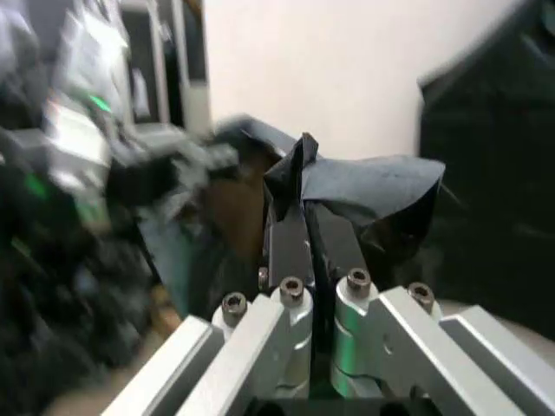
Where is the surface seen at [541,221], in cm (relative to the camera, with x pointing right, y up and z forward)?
(35.4, -0.9, 36.9)

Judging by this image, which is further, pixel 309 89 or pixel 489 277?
pixel 309 89

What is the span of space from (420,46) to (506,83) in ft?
0.45

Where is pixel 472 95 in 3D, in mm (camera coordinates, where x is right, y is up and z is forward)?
(280, 123, 394)

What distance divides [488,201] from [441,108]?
0.397 feet

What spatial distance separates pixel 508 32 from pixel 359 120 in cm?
24.6

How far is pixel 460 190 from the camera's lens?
1.381ft

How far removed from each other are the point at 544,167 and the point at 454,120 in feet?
0.37

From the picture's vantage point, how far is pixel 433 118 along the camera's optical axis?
0.43 metres

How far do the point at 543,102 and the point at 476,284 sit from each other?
205 millimetres

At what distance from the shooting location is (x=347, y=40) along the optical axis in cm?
55.0

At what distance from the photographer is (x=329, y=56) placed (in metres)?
0.58

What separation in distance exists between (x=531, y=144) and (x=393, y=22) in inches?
9.96

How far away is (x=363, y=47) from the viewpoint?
0.53 meters

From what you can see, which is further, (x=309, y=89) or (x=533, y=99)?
(x=309, y=89)

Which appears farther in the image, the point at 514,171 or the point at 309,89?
the point at 309,89

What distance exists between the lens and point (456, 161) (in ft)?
1.38

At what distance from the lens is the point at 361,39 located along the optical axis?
532mm

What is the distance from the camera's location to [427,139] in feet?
1.47

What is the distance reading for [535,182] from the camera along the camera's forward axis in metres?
0.37

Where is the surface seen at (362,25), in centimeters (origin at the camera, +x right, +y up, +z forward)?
(16.6, 26.2, 52.6)
